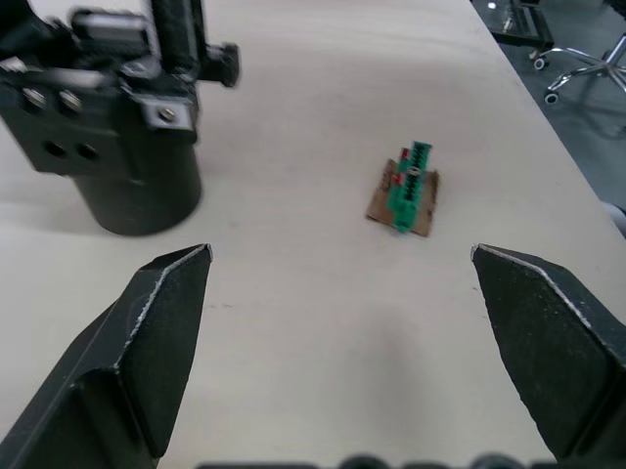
Q: For the log: distance between the small green terminal block located at x=403, y=199 and the screw located at x=33, y=97 (centimeters)? Leave out the unit.
A: 13
